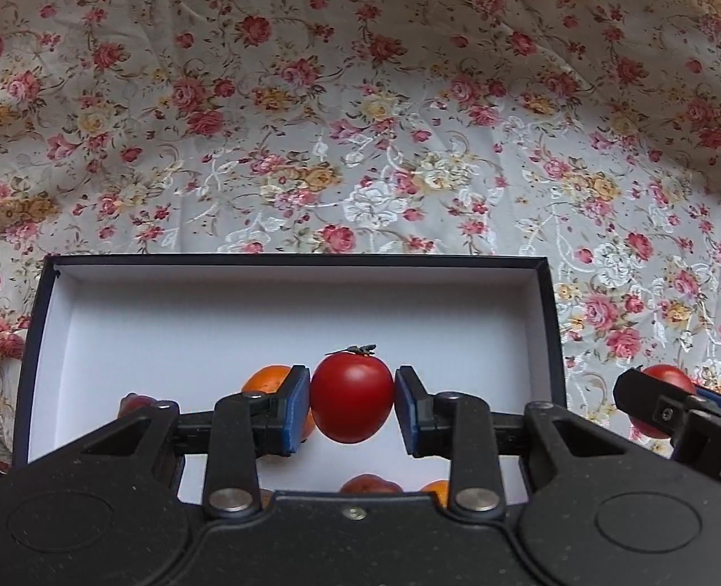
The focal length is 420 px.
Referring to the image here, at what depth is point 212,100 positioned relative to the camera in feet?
0.973

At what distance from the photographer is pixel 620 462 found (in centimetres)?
6.3

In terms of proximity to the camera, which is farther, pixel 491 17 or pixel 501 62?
pixel 501 62

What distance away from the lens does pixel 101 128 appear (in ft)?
0.883

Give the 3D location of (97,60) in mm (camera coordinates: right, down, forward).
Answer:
(-203, -177, 239)

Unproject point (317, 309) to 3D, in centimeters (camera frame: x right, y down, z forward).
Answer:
(-2.6, 1.0, 24.9)

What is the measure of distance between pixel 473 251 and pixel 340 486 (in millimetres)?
168

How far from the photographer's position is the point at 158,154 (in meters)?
0.302

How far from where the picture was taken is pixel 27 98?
0.706 ft

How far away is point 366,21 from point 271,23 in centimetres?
7.7

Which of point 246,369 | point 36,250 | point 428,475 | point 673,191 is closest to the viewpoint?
point 428,475

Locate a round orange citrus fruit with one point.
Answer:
(268, 380)

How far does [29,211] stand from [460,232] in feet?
1.102

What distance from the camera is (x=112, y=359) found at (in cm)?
23.7

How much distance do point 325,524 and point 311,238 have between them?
23.2 centimetres

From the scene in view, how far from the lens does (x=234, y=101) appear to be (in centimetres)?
30.2

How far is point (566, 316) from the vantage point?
251 mm

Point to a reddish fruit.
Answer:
(369,485)

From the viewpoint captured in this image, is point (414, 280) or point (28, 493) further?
point (414, 280)
